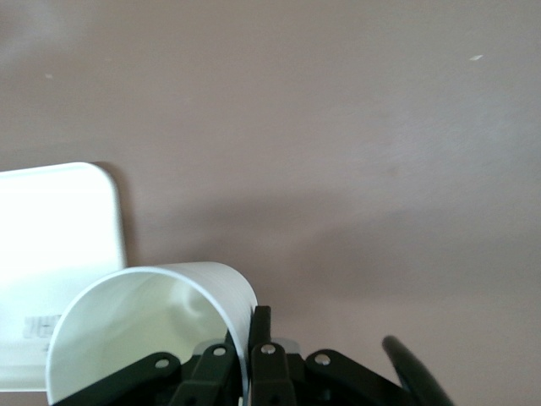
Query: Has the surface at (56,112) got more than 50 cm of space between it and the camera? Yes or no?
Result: No.
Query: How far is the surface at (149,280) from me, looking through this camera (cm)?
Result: About 16.2 cm.
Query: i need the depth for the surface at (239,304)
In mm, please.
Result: Looks like 144 mm.
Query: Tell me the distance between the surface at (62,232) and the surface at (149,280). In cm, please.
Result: The distance is about 21.5 cm.
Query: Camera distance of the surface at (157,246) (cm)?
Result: Estimated at 31.0 cm.
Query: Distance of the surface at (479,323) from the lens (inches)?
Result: The surface at (479,323) sits about 10.6 in away.
